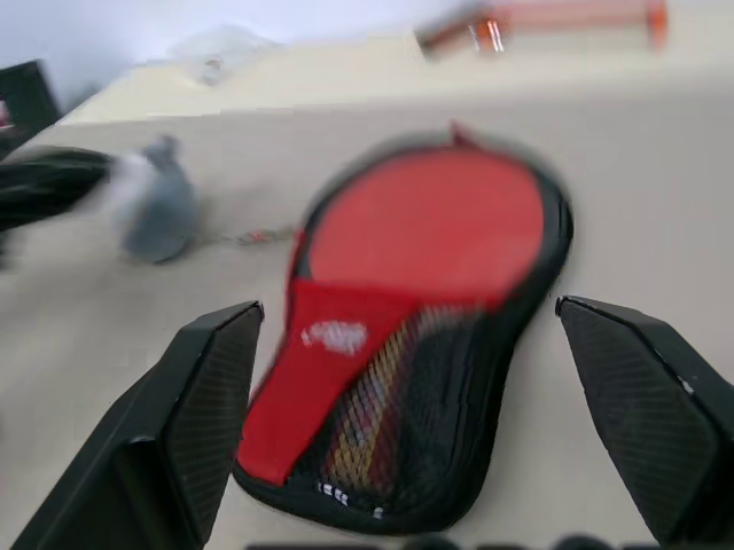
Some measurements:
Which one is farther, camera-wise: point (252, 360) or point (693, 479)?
Point (252, 360)
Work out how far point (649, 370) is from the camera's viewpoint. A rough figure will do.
0.07 meters
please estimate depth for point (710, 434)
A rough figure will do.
0.06 meters
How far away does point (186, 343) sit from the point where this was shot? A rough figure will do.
0.08 meters
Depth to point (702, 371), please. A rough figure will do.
0.07 meters
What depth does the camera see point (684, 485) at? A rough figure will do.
0.06 meters
